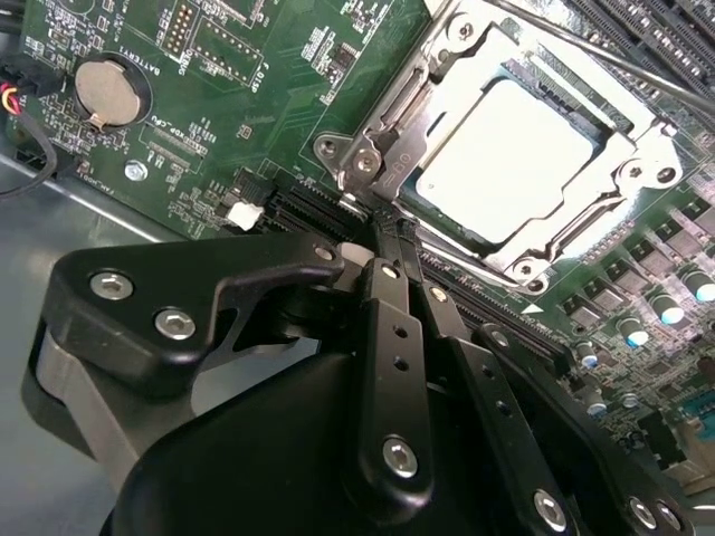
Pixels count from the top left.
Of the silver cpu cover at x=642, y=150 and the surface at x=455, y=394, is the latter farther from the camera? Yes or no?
no
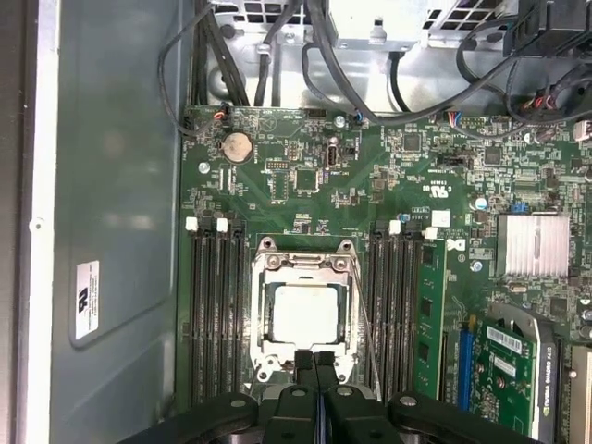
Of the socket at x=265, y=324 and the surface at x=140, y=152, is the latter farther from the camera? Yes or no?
no
